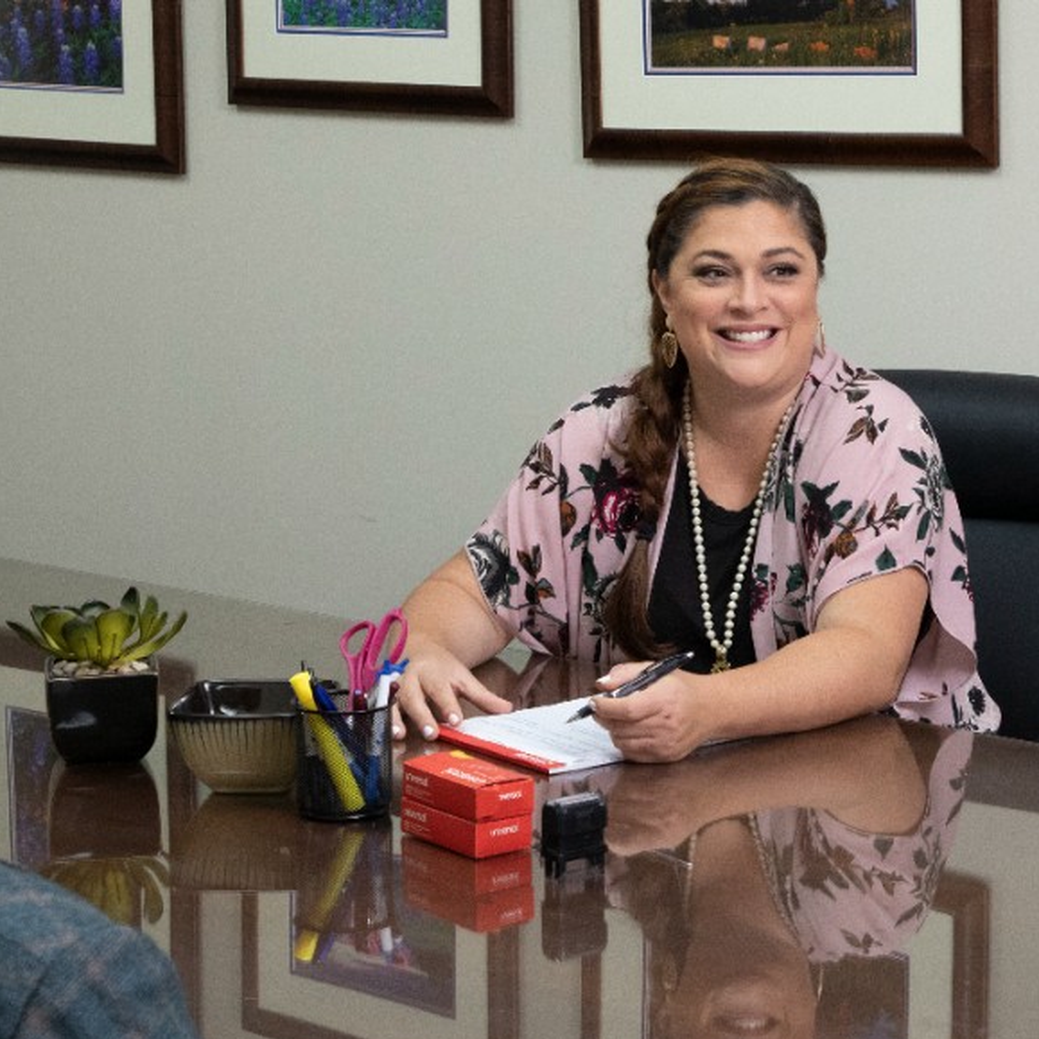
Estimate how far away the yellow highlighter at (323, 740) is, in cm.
213.1
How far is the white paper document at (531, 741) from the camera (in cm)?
237.3
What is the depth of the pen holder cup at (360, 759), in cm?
213.9
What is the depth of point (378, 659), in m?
2.357
